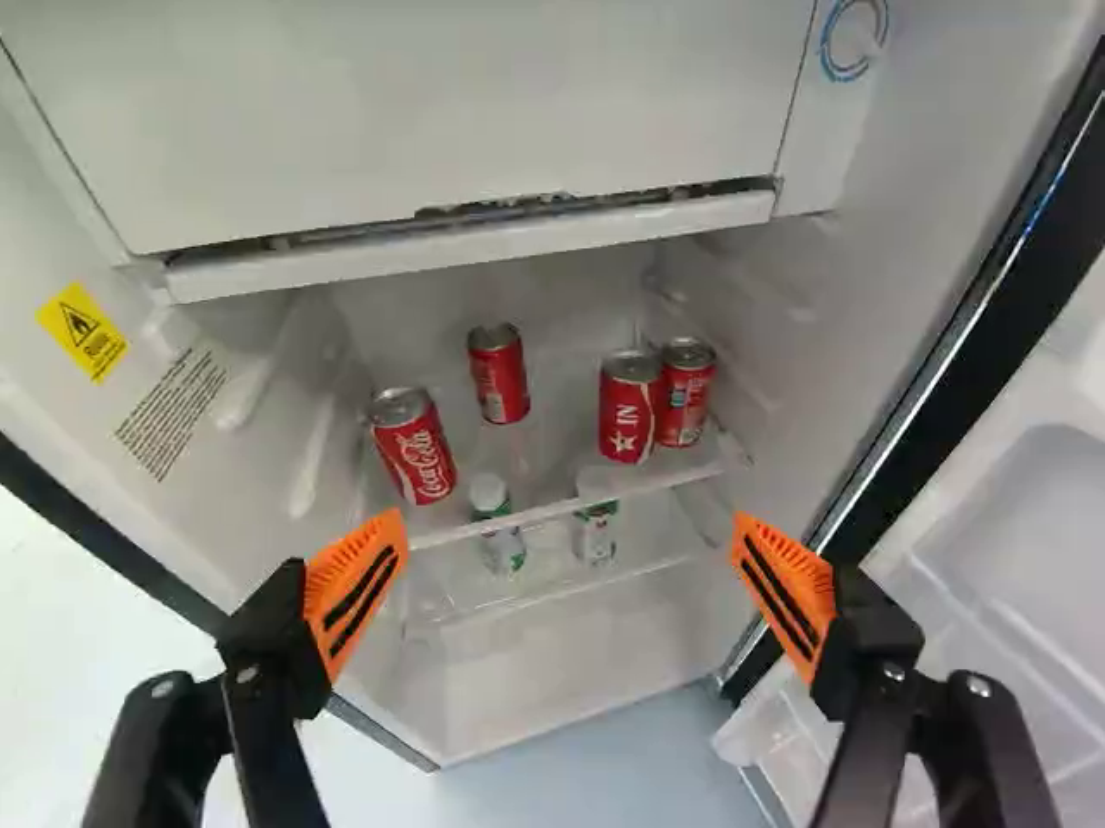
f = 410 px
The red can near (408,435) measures 5.2 cm across.
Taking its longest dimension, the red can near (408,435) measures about 10.9 cm.
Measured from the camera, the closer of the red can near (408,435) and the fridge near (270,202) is the fridge.
